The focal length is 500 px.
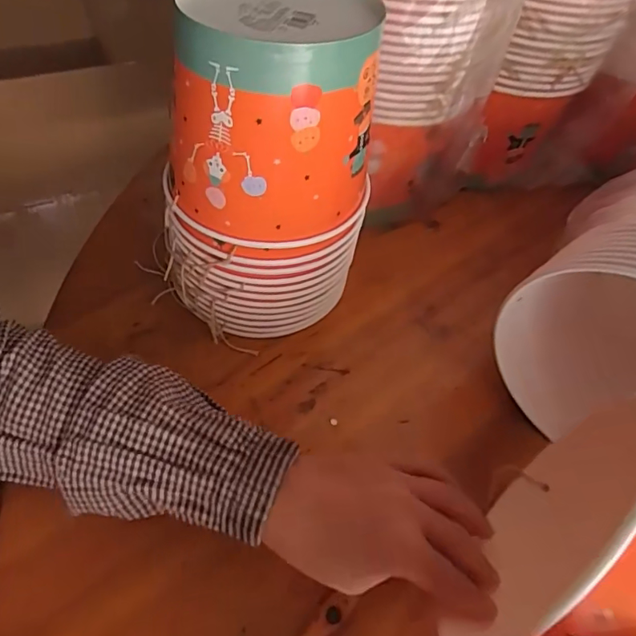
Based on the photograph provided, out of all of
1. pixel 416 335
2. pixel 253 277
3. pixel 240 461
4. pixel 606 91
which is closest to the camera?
pixel 240 461

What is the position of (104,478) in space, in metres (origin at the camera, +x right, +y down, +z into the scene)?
(-0.123, 0.091, 0.284)

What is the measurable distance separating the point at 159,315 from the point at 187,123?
18.5cm

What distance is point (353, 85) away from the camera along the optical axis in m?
0.28

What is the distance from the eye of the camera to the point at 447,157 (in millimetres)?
495

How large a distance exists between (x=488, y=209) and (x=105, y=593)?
0.51 meters

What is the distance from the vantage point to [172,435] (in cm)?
29.2

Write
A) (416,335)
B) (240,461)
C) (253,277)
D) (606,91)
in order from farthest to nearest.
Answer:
(606,91) > (416,335) > (253,277) > (240,461)

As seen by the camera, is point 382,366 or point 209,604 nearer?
point 209,604

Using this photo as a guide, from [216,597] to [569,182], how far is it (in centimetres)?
55.7

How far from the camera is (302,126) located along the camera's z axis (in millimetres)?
283

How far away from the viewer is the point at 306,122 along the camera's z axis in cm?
28.3

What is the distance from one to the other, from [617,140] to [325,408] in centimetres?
45.0

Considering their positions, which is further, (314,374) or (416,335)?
(416,335)

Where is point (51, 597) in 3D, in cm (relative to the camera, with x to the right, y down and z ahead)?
(-15.6, 16.1, 29.2)

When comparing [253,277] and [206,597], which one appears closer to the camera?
[206,597]

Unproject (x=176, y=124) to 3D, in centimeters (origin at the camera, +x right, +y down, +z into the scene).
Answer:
(-9.3, -12.7, 30.7)

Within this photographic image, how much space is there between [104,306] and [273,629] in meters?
0.28

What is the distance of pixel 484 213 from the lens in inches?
22.88

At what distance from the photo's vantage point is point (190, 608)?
305 mm

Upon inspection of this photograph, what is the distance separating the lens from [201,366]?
1.344 feet

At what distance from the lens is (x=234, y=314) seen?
40.5 centimetres

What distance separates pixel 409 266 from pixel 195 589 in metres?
0.34
